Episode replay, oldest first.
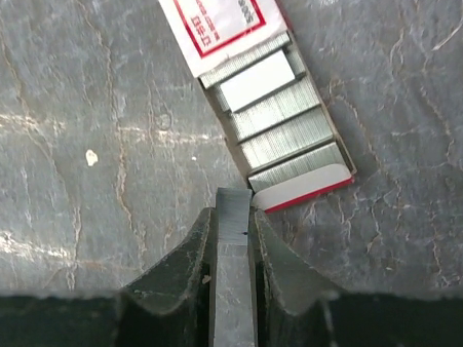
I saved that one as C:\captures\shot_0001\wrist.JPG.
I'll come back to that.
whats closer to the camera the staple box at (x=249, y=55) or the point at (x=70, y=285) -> The staple box at (x=249, y=55)
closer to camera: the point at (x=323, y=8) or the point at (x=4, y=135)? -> The point at (x=323, y=8)
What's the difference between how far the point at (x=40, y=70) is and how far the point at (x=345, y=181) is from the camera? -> 3.4 centimeters
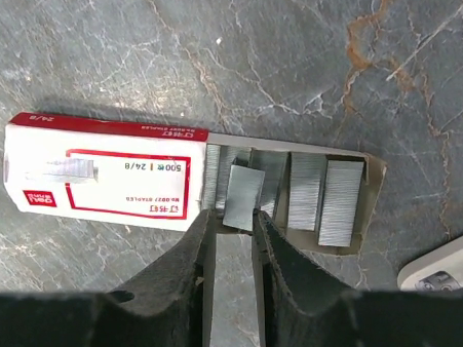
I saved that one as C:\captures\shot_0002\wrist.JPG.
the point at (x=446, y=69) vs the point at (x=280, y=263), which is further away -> The point at (x=446, y=69)
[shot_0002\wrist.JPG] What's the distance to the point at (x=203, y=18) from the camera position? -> 12.9 centimeters
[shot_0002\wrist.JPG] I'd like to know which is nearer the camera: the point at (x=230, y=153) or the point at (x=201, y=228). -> The point at (x=201, y=228)
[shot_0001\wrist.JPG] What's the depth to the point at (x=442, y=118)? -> 13.8 centimeters
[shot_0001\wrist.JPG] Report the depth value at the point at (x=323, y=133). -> 15.0 centimeters
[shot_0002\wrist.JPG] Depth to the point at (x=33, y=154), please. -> 13.8 centimeters
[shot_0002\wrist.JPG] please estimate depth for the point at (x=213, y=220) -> 14.0 centimeters
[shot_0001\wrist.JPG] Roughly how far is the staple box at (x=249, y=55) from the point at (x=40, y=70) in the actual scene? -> 10.1 centimeters
